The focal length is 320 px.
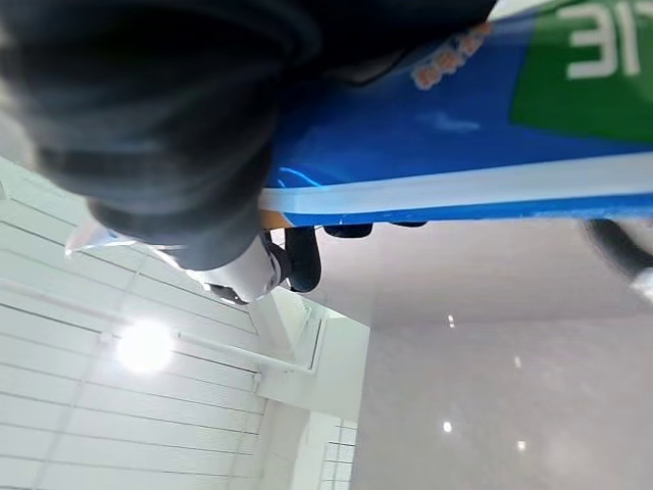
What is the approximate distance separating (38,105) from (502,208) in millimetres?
91

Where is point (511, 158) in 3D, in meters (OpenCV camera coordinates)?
(0.039, -0.020, 0.064)

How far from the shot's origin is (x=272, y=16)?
61mm

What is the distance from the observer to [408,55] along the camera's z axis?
65 millimetres

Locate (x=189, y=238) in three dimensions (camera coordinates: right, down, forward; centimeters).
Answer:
(-3.2, -0.5, 8.5)

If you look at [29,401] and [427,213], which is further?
[29,401]

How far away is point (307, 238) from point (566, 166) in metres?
0.098

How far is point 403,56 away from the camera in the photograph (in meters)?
0.066

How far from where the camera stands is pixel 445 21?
0.063m

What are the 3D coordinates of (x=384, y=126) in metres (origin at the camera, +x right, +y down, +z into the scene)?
(0.016, -0.029, 0.071)

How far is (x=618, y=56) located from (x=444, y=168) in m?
0.031

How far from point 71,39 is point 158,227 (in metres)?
0.041

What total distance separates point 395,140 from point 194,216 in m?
0.050

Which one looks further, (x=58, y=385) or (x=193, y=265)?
(x=58, y=385)

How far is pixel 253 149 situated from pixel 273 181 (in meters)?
0.024

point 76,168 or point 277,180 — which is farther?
point 277,180

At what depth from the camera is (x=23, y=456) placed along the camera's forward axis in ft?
5.331

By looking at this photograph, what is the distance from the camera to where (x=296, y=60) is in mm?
76

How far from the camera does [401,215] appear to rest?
89 mm

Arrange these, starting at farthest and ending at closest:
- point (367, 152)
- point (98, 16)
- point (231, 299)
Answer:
point (231, 299)
point (367, 152)
point (98, 16)

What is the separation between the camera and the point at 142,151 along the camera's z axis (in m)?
0.064

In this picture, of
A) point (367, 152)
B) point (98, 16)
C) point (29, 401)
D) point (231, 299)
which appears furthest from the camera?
point (29, 401)

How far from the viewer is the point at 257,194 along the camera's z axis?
8.7cm
